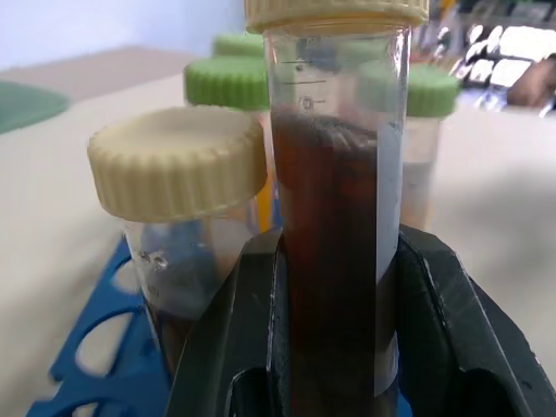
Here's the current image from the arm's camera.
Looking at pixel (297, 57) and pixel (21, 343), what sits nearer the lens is pixel (297, 57).
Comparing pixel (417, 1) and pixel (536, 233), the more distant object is pixel (536, 233).
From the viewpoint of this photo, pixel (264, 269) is 7.5cm away.
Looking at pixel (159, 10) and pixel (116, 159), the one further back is pixel (159, 10).
